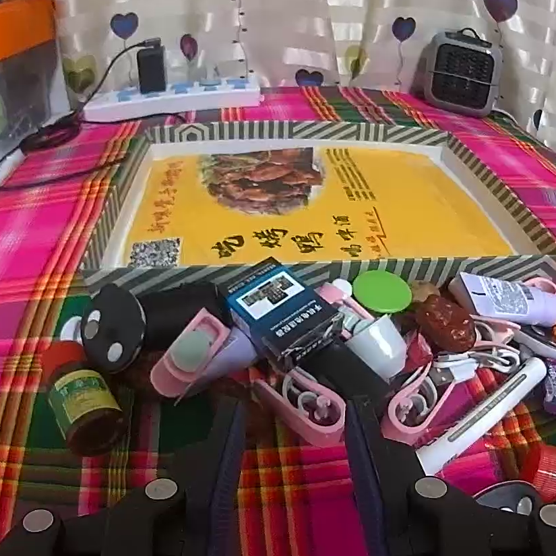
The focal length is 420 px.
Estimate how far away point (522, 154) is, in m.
0.48
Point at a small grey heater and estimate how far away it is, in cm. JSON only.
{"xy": [463, 68], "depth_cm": 53.4}
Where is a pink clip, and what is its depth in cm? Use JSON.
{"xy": [304, 408], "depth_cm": 19.3}
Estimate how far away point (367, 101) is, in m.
0.59
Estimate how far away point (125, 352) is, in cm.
18.8
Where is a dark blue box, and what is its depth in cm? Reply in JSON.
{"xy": [281, 317], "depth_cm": 18.7}
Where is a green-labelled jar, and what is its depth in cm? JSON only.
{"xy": [85, 405], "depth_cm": 16.5}
